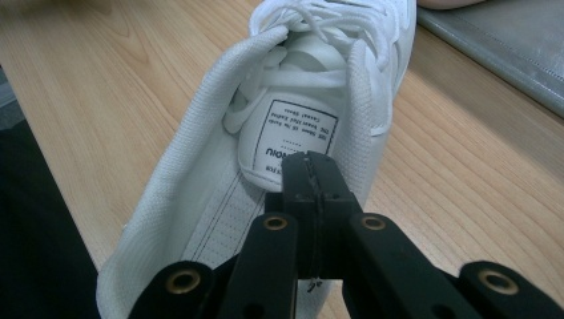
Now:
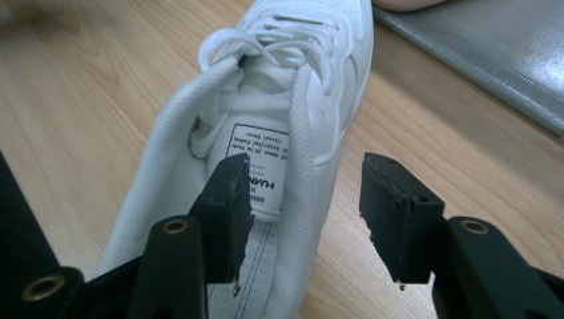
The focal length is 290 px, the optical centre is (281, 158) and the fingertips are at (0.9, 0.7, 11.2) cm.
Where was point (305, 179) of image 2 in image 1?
[361, 149]
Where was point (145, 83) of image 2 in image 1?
[175, 65]
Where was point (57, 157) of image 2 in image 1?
[84, 133]
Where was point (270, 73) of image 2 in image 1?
[313, 54]
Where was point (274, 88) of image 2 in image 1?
[317, 67]
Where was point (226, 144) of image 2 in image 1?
[262, 119]
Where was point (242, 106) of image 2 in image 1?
[284, 82]
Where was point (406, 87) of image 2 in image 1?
[440, 84]
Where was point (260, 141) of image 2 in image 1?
[298, 118]
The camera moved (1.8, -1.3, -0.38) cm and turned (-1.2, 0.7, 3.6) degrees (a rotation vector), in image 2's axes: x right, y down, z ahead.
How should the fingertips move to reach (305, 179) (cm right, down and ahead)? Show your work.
In image 1: (361, 149)
Lens distortion: small
Corrected for the turn = (361, 149) rotated by (1.2, -0.7, -3.6) degrees = (356, 138)
Disparity in x = 356 - 305 = 51 px
Pixels from centre = 356 - 281 = 75 px
Depth = (focal length * move right - pixels from centre * move ahead) / disparity = (290 * 1.8 - 75 * (-0.38)) / 51 = (522 - (-28.5)) / 51 = 550.5 / 51 = 10.8 cm
Right of the camera = (x - centre x) * depth / focal length = (305 - 281) * 10.8 / 290 = 0.9 cm
Down from the camera = (y - centre y) * depth / focal length = (179 - 158) * 10.8 / 290 = 0.8 cm
From the fingertips = (right, down, depth) - fingertips = (0.9, 0.8, 10.8) - (0.9, 0.7, 11.2) = (0.0, 0.1, -0.4) cm
Would closing now pinch that exact spot? yes
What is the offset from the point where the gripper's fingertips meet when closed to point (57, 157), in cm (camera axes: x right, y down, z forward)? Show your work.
In image 1: (84, 133)
Lens distortion: small
Corrected for the turn = (84, 133) rotated by (1.2, -0.7, -3.6) degrees = (77, 139)
Disparity in x = 77 - 57 = 20 px
Pixels from centre = 77 - 281 = -204 px
Depth = (focal length * move right - pixels from centre * move ahead) / disparity = (290 * 1.8 - (-204) * (-0.38)) / 20 = (522 - 77.52) / 20 = 444.48 / 20 = 22.2 cm
Right of the camera ≈ -17.3 cm
Down from the camera ≈ -0.1 cm
From the fingertips = (right, down, depth) - fingertips = (-17.3, -0.1, 22.2) - (0.9, 0.7, 11.2) = (-18.2, -0.8, 11.0) cm
Would closing now pinch that exact spot? no
